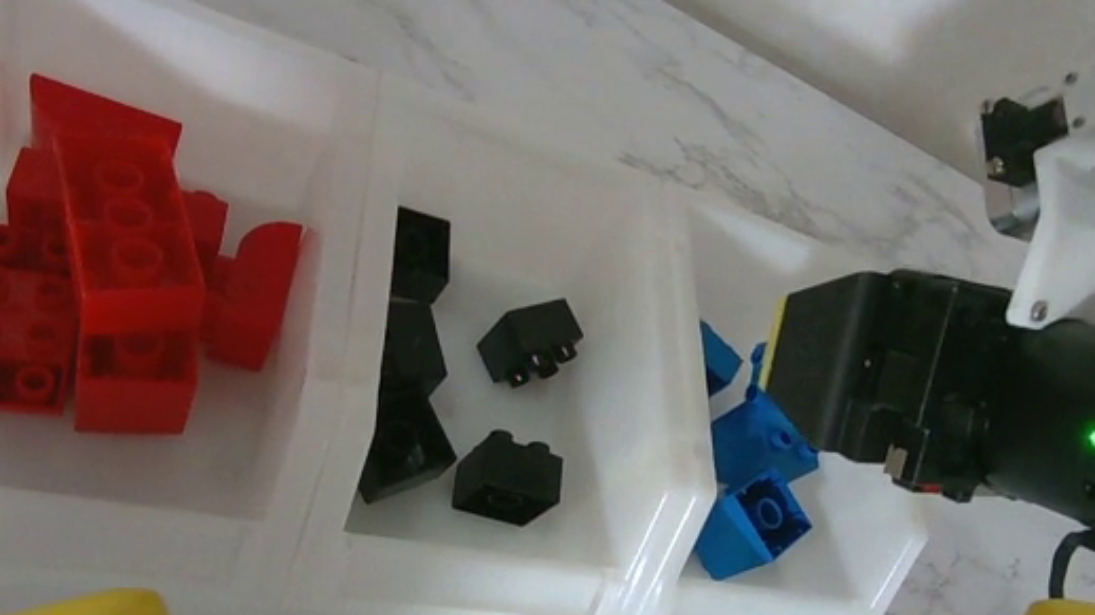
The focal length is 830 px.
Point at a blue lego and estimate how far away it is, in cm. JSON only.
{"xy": [753, 523], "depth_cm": 34.7}
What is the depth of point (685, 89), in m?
0.534
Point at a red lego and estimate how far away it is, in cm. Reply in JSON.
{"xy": [134, 256], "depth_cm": 24.1}
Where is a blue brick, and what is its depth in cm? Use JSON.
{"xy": [753, 438], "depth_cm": 37.6}
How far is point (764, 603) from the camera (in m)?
0.321
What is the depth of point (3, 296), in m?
0.251
